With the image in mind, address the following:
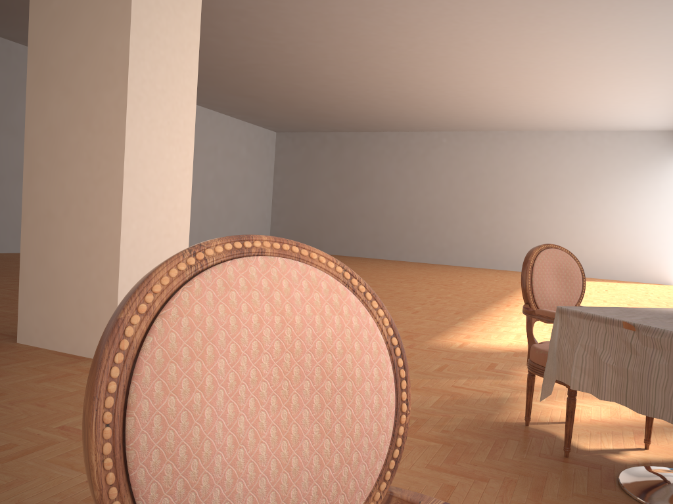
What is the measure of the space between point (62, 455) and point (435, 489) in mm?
1424

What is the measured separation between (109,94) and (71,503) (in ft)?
8.40

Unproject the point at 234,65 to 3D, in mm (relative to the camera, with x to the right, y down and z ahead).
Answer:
(-2032, -3859, 11589)

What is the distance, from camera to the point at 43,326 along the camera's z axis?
12.8 feet

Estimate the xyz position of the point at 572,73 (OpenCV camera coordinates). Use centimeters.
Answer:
(428, -337, 1056)

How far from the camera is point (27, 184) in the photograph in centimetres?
392

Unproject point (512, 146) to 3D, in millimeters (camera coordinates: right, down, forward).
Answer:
(5058, -3227, 16705)

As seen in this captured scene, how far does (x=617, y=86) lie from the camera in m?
11.2

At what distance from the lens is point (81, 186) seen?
372cm

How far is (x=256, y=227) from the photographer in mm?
19261

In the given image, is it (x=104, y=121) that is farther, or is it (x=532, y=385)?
(x=104, y=121)

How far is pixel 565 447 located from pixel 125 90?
3110 millimetres

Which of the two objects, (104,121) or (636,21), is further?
(636,21)

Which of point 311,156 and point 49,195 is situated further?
point 311,156

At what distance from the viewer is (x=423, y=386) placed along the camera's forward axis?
359 centimetres

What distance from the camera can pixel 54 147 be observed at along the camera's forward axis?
12.5ft

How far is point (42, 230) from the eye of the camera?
12.7ft

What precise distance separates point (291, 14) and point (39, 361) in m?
6.64

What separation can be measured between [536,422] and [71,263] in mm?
2965

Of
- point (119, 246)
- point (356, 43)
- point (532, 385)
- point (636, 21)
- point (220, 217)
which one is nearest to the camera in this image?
point (532, 385)

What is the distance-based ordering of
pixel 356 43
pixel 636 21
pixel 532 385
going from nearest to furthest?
pixel 532 385, pixel 636 21, pixel 356 43

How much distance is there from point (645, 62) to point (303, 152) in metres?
11.6

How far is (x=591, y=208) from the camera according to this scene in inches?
626
